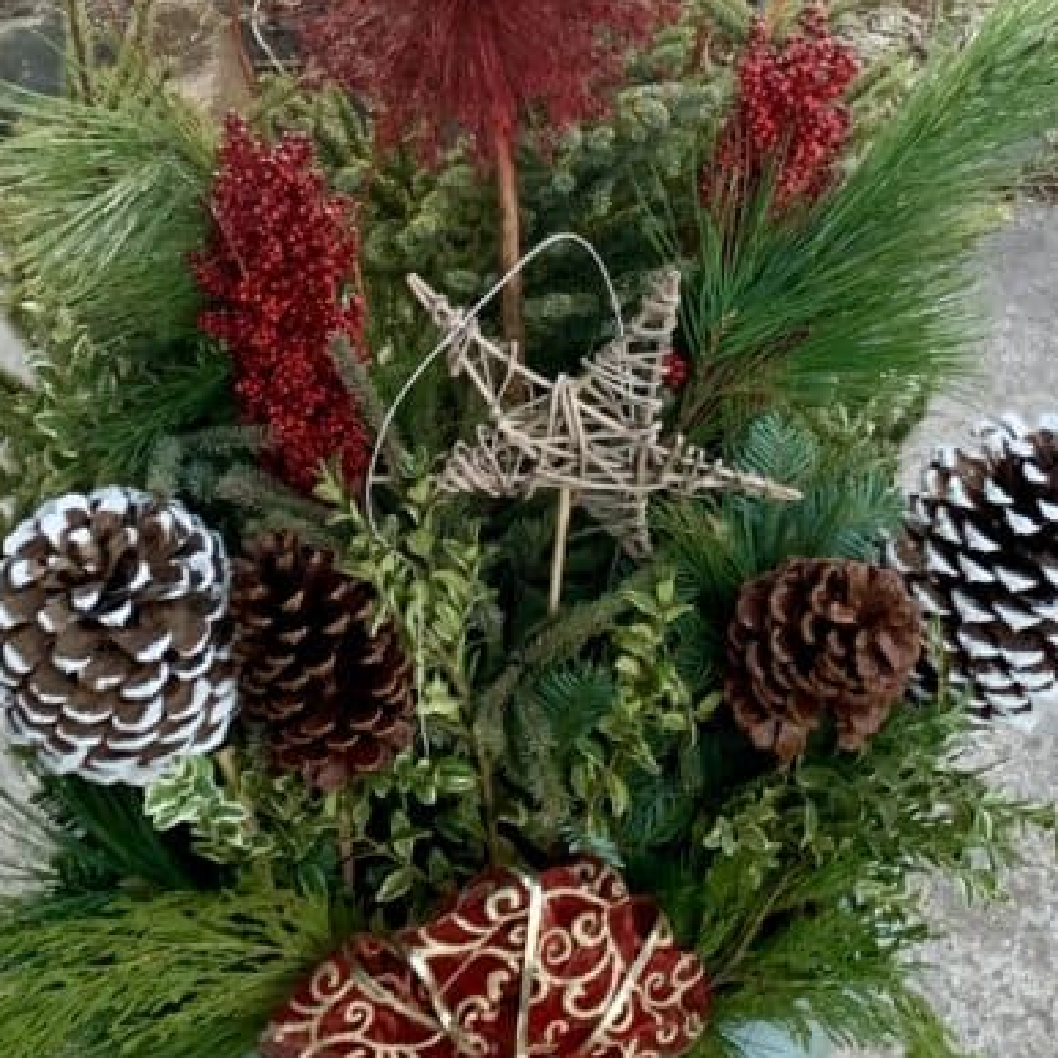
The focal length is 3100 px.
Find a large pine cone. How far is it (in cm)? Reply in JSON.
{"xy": [1018, 561], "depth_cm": 134.2}
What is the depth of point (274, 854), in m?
1.334
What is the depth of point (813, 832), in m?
1.337
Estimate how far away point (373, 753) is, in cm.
130.5
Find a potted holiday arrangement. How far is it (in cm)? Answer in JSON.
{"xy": [507, 493], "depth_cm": 128.5}
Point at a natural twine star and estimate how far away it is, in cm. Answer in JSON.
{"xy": [583, 422], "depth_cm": 128.7}
